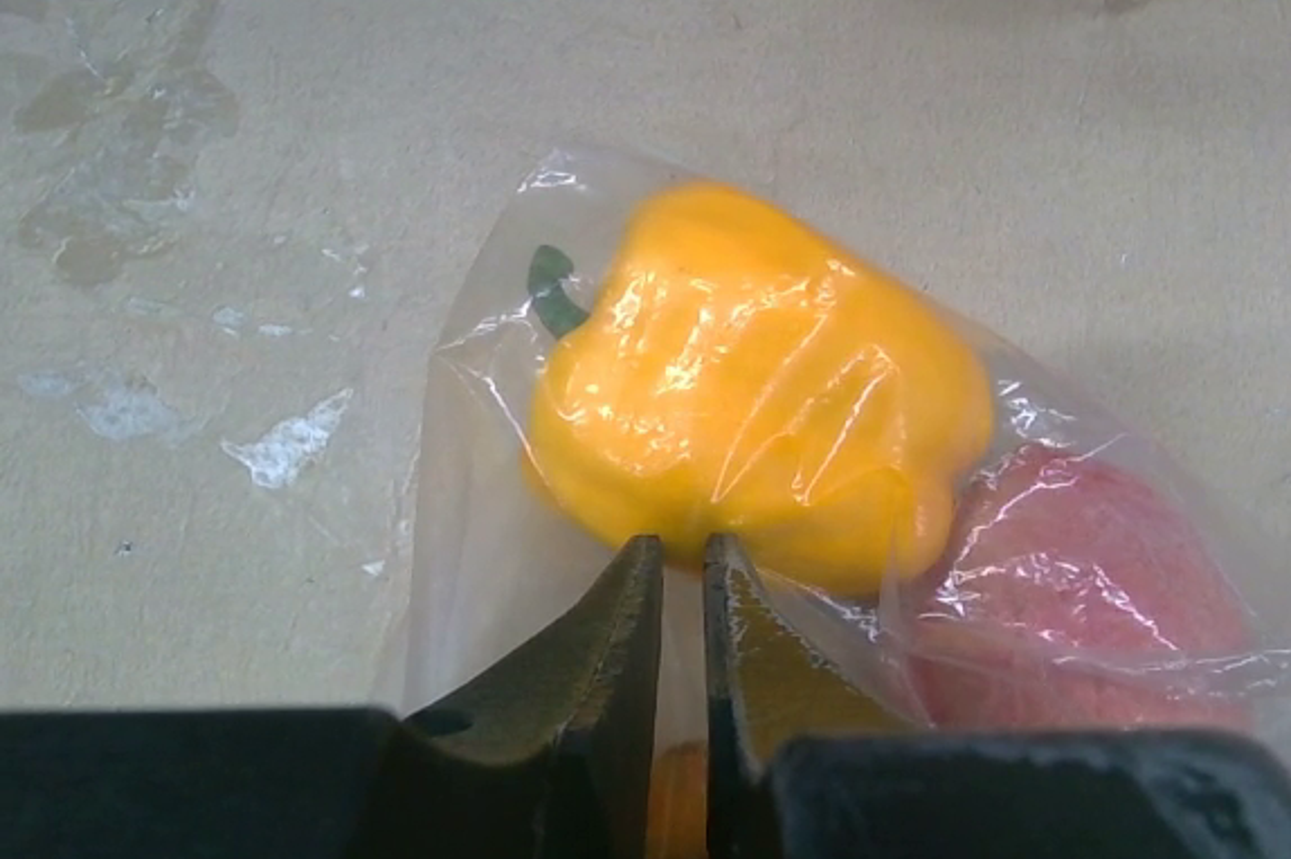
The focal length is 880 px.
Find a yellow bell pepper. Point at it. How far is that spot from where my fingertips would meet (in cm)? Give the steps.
Where the fingertips would meet: pixel (682, 553), depth ≈ 14.8 cm
Yellow bell pepper: pixel (752, 385), depth ≈ 14.6 cm
Forward = object depth - fingertip depth = 14.6 - 14.8 = -0.2 cm
Right of the fingertips ≈ 1.2 cm
Down from the fingertips ≈ -2.8 cm
Distance = √(forward² + right² + down²) = √((-0.2)² + 1.2² + (-2.8)²) = 3.1 cm
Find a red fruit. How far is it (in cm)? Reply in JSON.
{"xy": [1071, 572], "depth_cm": 20.6}
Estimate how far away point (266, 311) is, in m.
0.20
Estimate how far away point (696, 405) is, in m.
0.15
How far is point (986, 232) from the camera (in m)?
0.22
